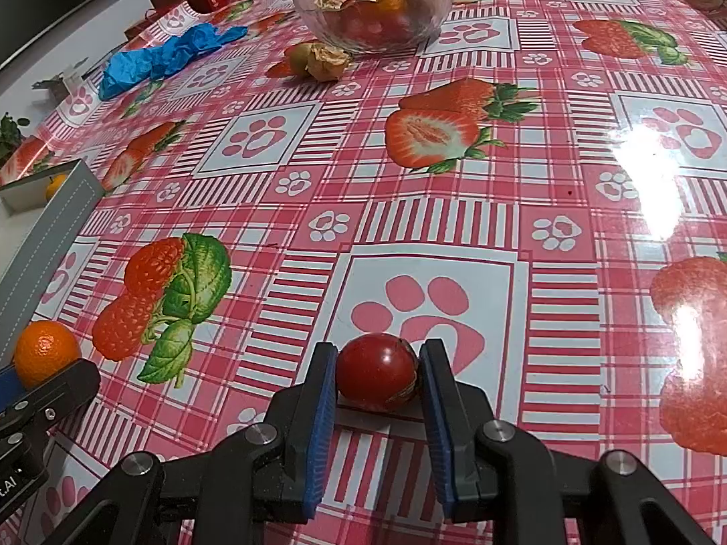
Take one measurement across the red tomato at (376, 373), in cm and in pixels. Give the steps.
True span ~ 2.3 cm
Edge pixels: (376, 333), (376, 412)
Apparent span = 412 - 333 = 79 px
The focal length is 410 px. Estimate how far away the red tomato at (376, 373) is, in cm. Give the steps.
Distance from the camera = focal length * true span / apparent span = 410 * 2.3 / 79 = 11.9 cm
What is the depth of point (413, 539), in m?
0.095
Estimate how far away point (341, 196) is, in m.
0.193
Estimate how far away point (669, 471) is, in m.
0.085
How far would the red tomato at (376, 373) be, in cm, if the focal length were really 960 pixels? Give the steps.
Distance from the camera = focal length * true span / apparent span = 960 * 2.3 / 79 = 27.9 cm
